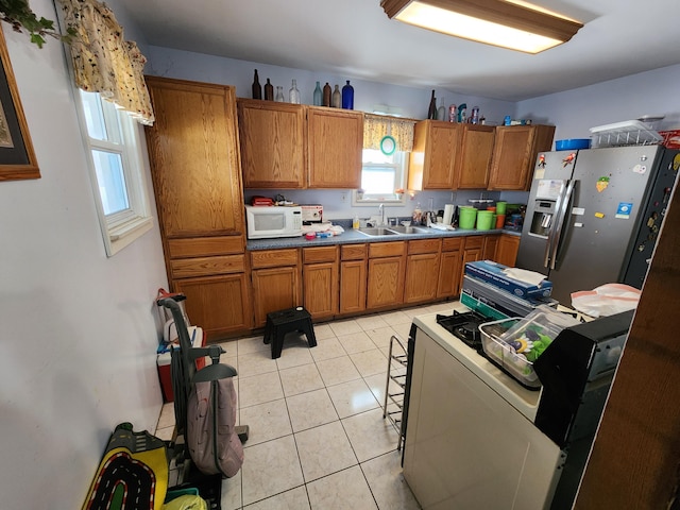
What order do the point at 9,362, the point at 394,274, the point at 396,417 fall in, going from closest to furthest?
the point at 9,362 → the point at 396,417 → the point at 394,274

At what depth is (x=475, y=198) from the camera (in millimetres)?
3951

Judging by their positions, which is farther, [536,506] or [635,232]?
[635,232]

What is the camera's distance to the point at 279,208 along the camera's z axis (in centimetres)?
262

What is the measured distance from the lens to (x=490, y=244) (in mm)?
3490

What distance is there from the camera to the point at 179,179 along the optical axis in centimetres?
215

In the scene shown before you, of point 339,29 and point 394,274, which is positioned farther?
point 394,274

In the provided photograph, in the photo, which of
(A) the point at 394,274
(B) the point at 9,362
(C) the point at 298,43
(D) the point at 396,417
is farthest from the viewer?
(A) the point at 394,274

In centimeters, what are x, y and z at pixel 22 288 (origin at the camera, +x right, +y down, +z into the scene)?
(-82, 9, 72)

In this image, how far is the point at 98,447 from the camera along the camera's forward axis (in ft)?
3.33

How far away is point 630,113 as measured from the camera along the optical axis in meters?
2.76

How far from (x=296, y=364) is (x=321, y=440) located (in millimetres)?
733

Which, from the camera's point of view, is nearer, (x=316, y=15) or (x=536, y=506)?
(x=536, y=506)

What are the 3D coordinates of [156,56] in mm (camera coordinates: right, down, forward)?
(-1574, -1702, 2379)

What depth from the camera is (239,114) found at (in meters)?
2.41

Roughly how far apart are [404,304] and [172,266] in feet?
7.96

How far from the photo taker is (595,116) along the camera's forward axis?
3.02m

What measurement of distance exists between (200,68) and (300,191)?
1.41m

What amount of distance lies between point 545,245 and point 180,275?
141 inches

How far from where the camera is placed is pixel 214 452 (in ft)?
4.18

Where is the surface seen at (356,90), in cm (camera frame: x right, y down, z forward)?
(18, -184, 311)

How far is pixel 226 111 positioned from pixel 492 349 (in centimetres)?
236

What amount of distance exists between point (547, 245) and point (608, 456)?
302cm
